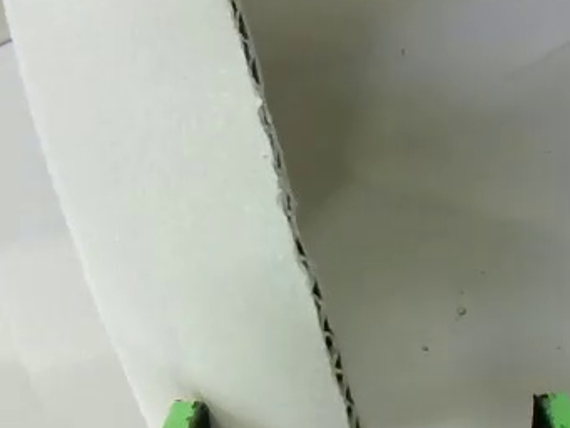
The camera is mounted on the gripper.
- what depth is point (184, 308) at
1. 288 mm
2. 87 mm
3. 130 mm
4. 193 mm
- 3
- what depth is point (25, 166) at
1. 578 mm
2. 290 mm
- 2
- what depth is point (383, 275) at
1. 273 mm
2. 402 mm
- 1
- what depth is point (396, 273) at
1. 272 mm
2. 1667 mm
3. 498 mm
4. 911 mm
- 1
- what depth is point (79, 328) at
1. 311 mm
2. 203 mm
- 1
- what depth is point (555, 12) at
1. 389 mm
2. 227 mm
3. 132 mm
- 2
